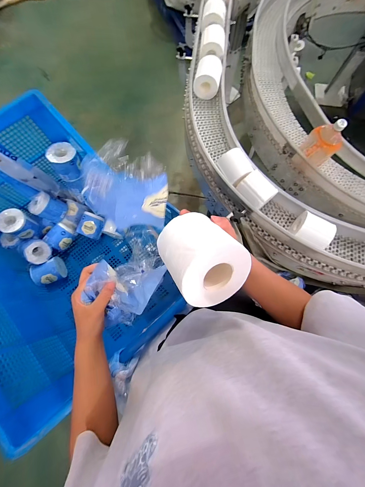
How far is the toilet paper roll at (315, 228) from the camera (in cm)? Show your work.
Opposite edges: (294, 220), (332, 240)
Actual size ~ 14.8 cm
Size in pixels = sqrt((332 - 294)**2 + (240 - 220)**2) = 43 px
Focal length ~ 210 px
Distance from the camera = focal length * actual size / size in pixels = 210 * 14.8 / 43 = 72.3 cm
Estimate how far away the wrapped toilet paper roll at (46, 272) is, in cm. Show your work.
Opposite edges: (31, 279), (65, 265)
Actual size ~ 16.8 cm
Size in pixels = sqrt((65 - 31)**2 + (279 - 265)**2) = 37 px
Distance from the camera = focal length * actual size / size in pixels = 210 * 16.8 / 37 = 95.4 cm
